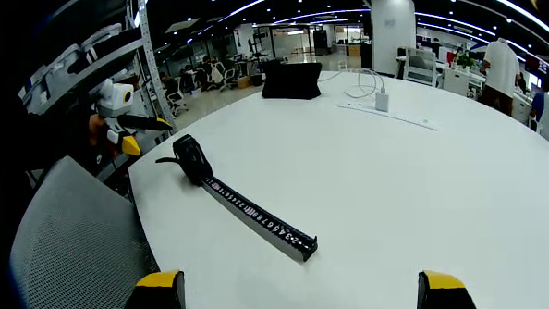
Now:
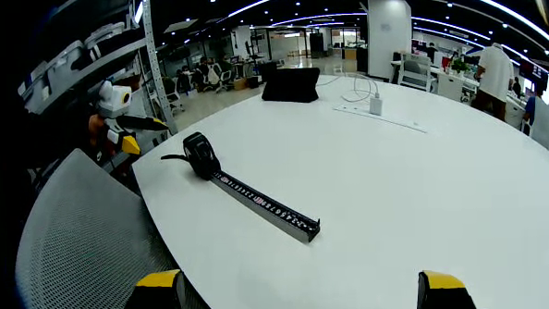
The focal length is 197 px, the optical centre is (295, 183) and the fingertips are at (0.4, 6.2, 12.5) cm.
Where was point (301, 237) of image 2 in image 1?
[296, 256]
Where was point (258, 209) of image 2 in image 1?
[249, 221]
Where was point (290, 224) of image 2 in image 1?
[283, 240]
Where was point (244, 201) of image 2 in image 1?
[235, 211]
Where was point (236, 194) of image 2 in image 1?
[226, 203]
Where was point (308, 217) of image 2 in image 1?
[304, 233]
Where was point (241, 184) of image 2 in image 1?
[232, 191]
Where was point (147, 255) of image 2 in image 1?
[138, 263]
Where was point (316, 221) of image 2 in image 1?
[313, 238]
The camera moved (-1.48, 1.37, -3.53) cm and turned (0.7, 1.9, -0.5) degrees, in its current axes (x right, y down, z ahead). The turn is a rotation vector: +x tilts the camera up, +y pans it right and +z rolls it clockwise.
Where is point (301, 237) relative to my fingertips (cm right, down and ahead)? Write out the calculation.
Same point in image 1: (296, 256)
Lens distortion: small
With the camera's turn undone = (296, 256) rotated by (-0.7, -1.9, 0.5) degrees = (289, 259)
Disparity in y = 259 - 237 = 22 px
Pixels from centre = 259 - 183 = 76 px
Depth = (focal length × move down - pixels from centre × move ahead) / disparity = (197 × 1.37 - 76 × (-3.53)) / 22 = (269.89 - (-268.28)) / 22 = 538.17 / 22 = 24.5 cm
Right of the camera ≈ 0.9 cm
Down from the camera ≈ 6.9 cm
From the fingertips = (right, down, depth) - fingertips = (0.9, 6.9, 24.5) - (0.4, 6.2, 12.5) = (0.5, 0.7, 12.0) cm
Would closing now pinch that exact spot? no
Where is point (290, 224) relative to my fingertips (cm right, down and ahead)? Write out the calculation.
Same point in image 1: (283, 240)
Lens distortion: small
With the camera's turn undone = (283, 240) rotated by (-0.7, -1.9, 0.5) degrees = (276, 243)
Disparity in y = 243 - 224 = 19 px
Pixels from centre = 243 - 183 = 60 px
Depth = (focal length × move down - pixels from centre × move ahead) / disparity = (197 × 1.37 - 60 × (-3.53)) / 19 = (269.89 - (-211.8)) / 19 = 481.69 / 19 = 25.4 cm
Right of the camera = (x - centre x) × depth / focal length = (290 - 295) × 25.4 / 197 = -0.6 cm
Down from the camera = (y - centre y) × depth / focal length = (224 - 183) × 25.4 / 197 = 5.3 cm
From the fingertips = (right, down, depth) - fingertips = (-0.6, 5.3, 25.4) - (0.4, 6.2, 12.5) = (-1.0, -0.9, 12.9) cm
Would closing now pinch that exact spot? no
